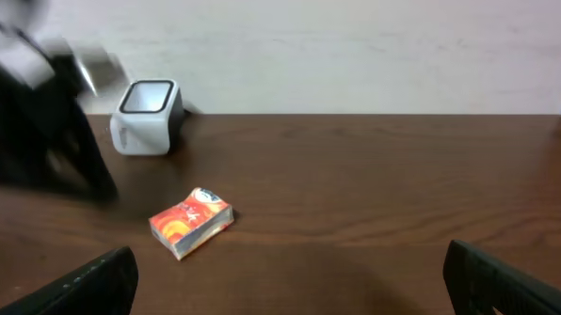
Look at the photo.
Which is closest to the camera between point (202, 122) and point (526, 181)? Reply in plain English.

Going with point (526, 181).

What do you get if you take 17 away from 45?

28

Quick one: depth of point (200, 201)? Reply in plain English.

Around 32.5cm.

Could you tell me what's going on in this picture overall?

A dark wooden surface holds a small box with a red, orange and yellow pattern and a pale grey, cube-like object with a dark top. A blurry dark shape intrudes from the left, and black gripper tips show at the lower corners. Behind the surface is a plain, light-coloured wall.

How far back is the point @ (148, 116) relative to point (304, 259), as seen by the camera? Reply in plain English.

Around 14.8cm, I think.

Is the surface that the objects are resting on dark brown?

Yes, dark brown.

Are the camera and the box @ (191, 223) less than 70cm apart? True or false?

True

